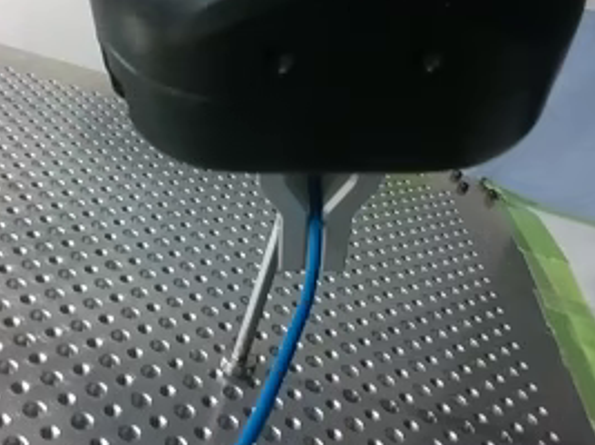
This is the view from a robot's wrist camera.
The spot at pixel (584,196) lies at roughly 862 mm from the camera.
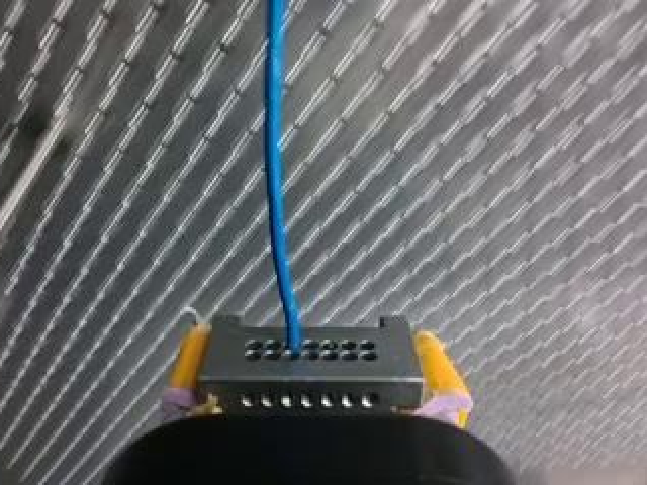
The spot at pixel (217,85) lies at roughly 251 mm from the camera.
